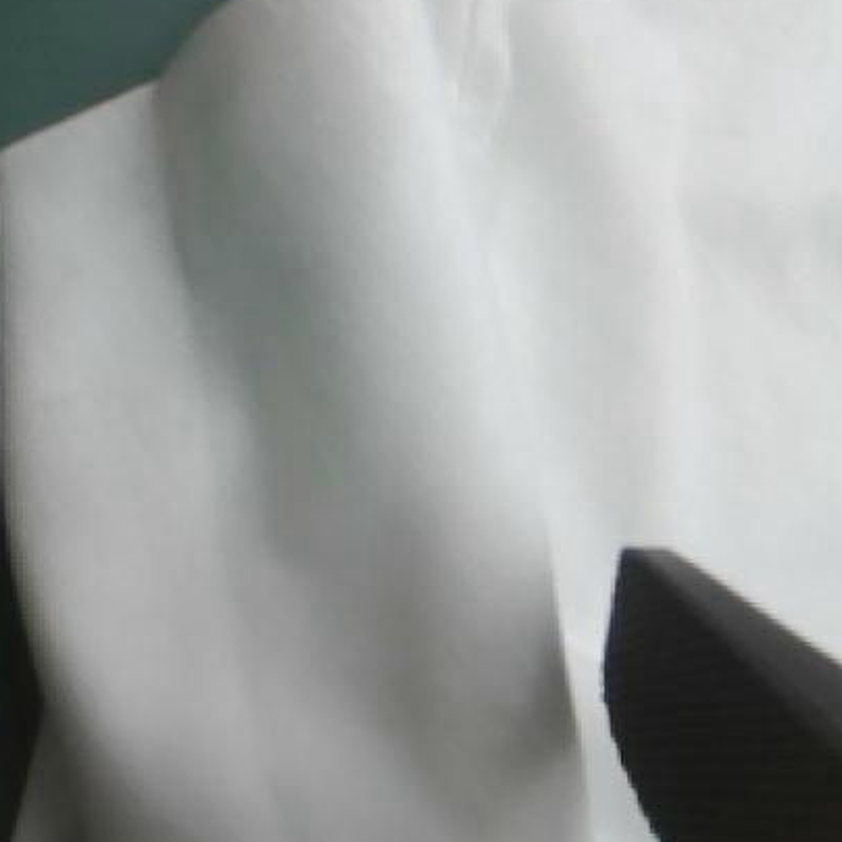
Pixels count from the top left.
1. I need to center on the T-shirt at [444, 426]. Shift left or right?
right
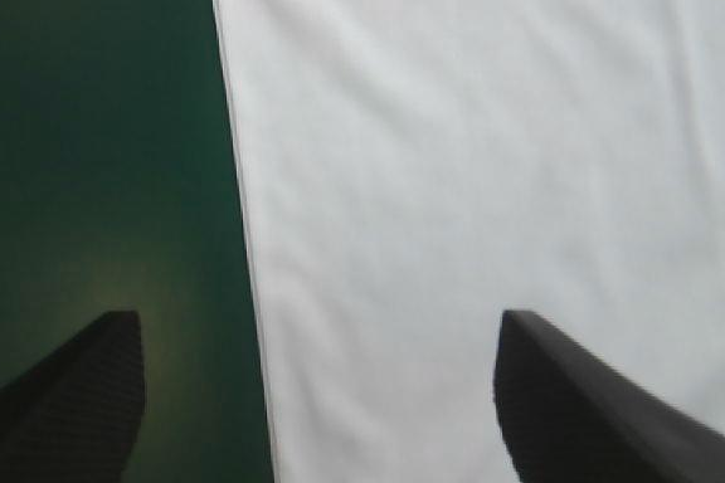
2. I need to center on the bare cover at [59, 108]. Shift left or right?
left
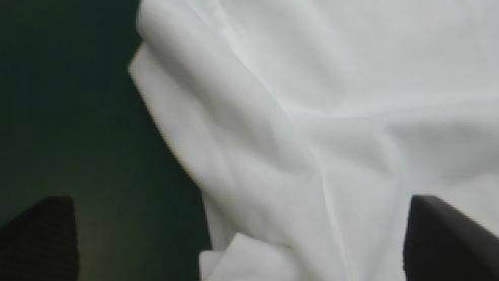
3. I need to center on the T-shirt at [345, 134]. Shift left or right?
right
